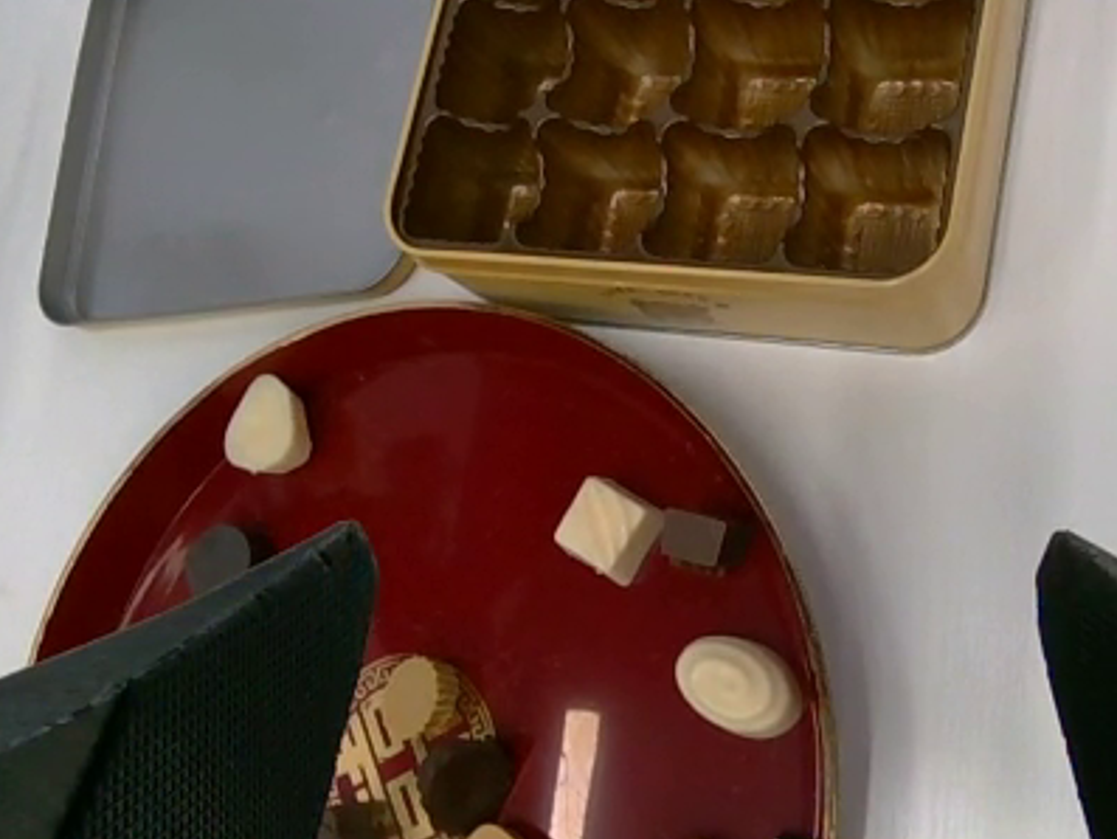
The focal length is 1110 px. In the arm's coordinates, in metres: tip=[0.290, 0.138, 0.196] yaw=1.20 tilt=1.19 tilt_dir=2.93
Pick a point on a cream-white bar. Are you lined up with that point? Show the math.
Cream-white bar: pixel (609, 527)
Spot straight below the gripper: (941, 665)
Error right in the picture ≈ -0.095 m
Error up in the picture ≈ 0.041 m
Picture right, in the arm's axes = (cos(yaw), sin(yaw)) = (cos(1.20), sin(1.20)) = (0.362, 0.932)
Picture up, in the arm's axes = (-sin(yaw), cos(yaw)) = (-0.932, 0.362)
Move = error right × picture right + error up × picture up = -0.095 × (0.362, 0.932) + 0.041 × (-0.932, 0.362) = (-0.073, -0.074) m
Goal = tip + move = (0.290, 0.138) + (-0.073, -0.074) = (0.217, 0.064) m
Length of the move = √((-0.073)² + (-0.074)²) = 0.104 m
Lined up (within 0.02 m)? 0.104 ≥ 0.02, so no
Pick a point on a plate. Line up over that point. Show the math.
Plate: pixel (465, 423)
Spot straight below the gripper: (941, 665)
Error right in the picture ≈ -0.158 m
Error up in the picture ≈ 0.084 m
Picture right, in the arm's axes = (cos(yaw), sin(yaw)) = (cos(1.20), sin(1.20)) = (0.362, 0.932)
Picture up, in the arm's axes = (-sin(yaw), cos(yaw)) = (-0.932, 0.362)
Move = error right × picture right + error up × picture up = -0.158 × (0.362, 0.932) + 0.084 × (-0.932, 0.362) = (-0.135, -0.117) m
Goal = tip + move = (0.290, 0.138) + (-0.135, -0.117) = (0.155, 0.021) m
Length of the move = √((-0.135)² + (-0.117)²) = 0.179 m
Lined up already (within 0.02 m)? 0.179 ≥ 0.02, so no
